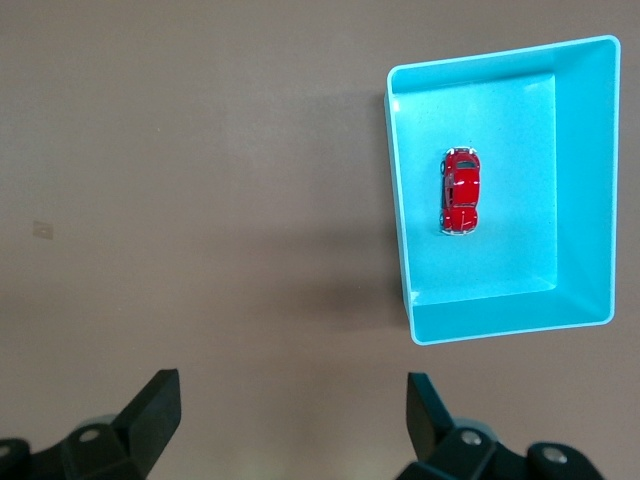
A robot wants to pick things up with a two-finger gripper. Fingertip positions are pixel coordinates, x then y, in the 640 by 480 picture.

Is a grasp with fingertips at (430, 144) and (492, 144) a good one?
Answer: No

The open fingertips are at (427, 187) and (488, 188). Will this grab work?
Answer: Yes

